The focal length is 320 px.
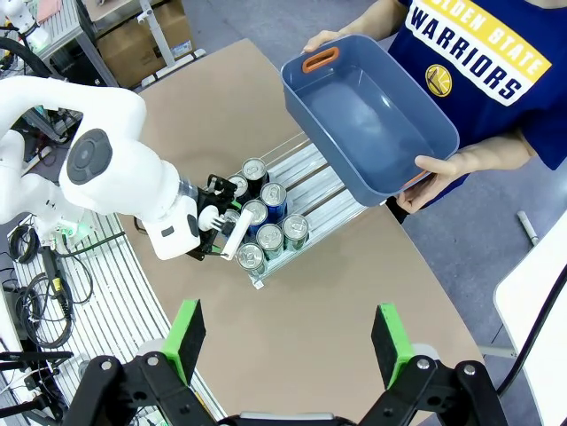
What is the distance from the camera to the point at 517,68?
1.134ft

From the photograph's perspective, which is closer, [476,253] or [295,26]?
[476,253]

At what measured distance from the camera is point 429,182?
482mm

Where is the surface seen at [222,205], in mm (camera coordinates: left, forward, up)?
(95, 502, 25)

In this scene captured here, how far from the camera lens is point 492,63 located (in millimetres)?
378

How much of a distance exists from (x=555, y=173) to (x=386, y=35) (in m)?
2.168

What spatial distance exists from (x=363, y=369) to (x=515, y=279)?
1.650ft

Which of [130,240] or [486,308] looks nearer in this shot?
[130,240]

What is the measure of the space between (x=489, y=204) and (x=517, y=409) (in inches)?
53.03

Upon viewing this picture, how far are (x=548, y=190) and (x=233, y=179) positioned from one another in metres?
2.295

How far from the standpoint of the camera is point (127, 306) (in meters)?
0.837

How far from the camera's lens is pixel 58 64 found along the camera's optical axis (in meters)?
1.693

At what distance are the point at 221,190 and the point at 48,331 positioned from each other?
32.33 inches

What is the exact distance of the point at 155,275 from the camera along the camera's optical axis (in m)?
0.731

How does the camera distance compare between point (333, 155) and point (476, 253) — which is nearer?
point (333, 155)

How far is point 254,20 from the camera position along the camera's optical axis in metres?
2.022

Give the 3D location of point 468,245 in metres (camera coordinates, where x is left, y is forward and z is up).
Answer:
(-1.081, 1.643, -0.141)

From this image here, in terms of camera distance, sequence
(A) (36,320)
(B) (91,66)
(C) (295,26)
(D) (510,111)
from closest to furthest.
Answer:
(D) (510,111)
(A) (36,320)
(B) (91,66)
(C) (295,26)

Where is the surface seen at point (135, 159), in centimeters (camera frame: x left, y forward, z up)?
(16.4, 32.6, 6.9)

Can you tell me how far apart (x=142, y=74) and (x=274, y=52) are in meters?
0.903

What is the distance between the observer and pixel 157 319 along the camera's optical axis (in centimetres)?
83.0

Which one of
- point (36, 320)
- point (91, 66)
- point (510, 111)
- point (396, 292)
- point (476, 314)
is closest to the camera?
point (510, 111)

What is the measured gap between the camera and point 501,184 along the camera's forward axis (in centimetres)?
173.5
